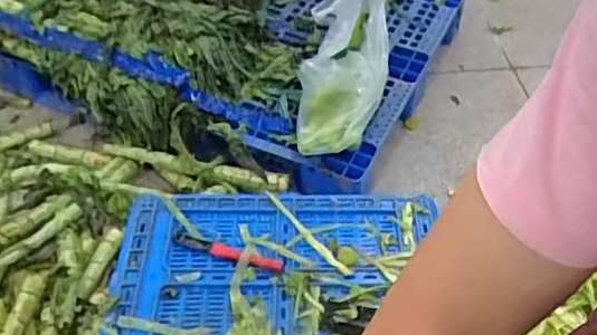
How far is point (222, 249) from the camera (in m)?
1.142
